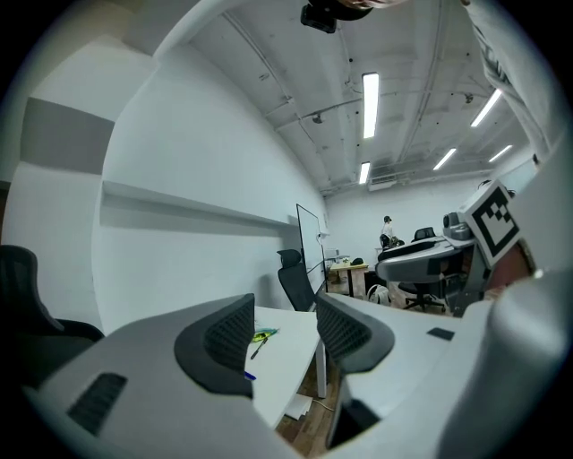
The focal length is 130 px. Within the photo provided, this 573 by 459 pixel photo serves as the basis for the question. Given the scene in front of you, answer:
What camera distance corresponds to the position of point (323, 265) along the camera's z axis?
2.544m

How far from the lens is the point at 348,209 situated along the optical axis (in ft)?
15.024

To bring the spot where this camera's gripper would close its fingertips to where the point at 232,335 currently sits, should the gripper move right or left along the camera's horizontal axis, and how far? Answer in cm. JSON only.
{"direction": "left", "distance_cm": 3.8}

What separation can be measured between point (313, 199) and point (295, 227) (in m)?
1.569

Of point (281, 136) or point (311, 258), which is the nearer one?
point (311, 258)

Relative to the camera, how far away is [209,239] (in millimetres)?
842

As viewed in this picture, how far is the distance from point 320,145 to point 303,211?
1831mm

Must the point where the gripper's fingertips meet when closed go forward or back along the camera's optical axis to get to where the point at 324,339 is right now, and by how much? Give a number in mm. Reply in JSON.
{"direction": "back", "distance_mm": 32}

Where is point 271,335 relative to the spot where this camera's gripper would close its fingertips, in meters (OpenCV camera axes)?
(-0.070, 0.452, 0.426)

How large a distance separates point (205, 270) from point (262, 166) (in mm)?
1130

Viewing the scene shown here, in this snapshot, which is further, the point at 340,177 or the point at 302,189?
the point at 340,177

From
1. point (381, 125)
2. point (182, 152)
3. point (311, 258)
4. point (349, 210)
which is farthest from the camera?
point (349, 210)

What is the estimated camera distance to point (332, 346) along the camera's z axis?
6.9 centimetres

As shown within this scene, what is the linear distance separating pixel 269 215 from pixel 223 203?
21.77 inches

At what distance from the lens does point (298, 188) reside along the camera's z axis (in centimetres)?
238.1

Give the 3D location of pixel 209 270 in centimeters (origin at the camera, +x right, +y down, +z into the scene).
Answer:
(-48.8, 27.5, 79.7)

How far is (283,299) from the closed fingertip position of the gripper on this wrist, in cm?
164.1

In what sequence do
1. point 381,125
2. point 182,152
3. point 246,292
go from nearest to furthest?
point 182,152, point 246,292, point 381,125

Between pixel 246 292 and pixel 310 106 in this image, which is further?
pixel 310 106

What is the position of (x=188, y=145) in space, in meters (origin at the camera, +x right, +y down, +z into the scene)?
(-0.550, -0.471, 0.606)

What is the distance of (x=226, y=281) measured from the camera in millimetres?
890

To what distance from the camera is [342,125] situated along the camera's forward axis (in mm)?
2100

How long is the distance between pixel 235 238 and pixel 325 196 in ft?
15.014

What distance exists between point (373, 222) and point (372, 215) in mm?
260

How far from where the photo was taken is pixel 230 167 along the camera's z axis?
2.995ft

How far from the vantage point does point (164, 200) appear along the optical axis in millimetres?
544

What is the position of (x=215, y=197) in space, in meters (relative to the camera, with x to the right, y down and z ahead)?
(-0.421, -0.184, 0.757)
